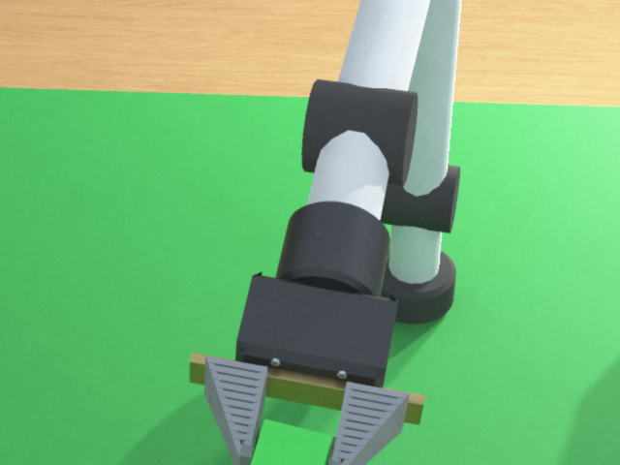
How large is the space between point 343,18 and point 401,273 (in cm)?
161.9

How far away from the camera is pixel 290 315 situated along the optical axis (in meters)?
0.93

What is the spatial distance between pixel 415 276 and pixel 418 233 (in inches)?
1.79

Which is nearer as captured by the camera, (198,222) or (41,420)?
(41,420)

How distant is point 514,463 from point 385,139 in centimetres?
44.9

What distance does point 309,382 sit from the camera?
3.032 ft

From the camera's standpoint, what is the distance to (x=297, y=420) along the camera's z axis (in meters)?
1.41

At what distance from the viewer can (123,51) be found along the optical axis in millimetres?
2964

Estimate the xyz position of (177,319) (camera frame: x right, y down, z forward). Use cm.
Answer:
(-10.7, 7.0, 149.0)

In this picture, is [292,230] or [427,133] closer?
[292,230]

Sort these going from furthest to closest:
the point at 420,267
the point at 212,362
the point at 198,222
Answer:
1. the point at 198,222
2. the point at 420,267
3. the point at 212,362

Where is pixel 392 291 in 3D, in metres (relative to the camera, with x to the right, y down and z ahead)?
(0.066, 0.047, 1.471)

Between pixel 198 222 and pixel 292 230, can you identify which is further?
pixel 198 222

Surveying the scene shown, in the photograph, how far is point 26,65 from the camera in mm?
2932

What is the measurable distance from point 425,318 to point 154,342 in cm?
21.8

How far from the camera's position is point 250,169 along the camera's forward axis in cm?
163.5

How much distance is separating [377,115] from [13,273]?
598 millimetres

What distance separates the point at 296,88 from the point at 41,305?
4.730 ft

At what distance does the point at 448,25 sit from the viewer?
1.31 metres

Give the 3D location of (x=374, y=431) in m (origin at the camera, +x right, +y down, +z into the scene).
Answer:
(0.032, 0.098, 0.905)

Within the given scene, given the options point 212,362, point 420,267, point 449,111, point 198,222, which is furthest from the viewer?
point 198,222

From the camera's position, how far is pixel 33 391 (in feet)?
4.68

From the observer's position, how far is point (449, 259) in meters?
1.50
